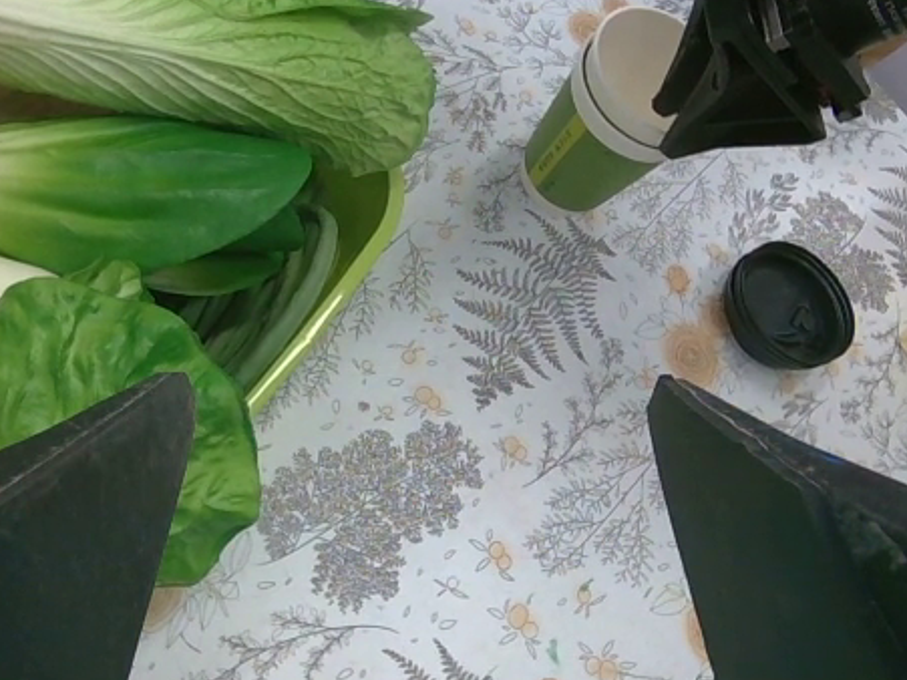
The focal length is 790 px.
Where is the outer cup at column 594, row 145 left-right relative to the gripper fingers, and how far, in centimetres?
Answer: right 9.5 centimetres
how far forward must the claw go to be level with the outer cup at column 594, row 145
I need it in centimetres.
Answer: around 27.7 centimetres
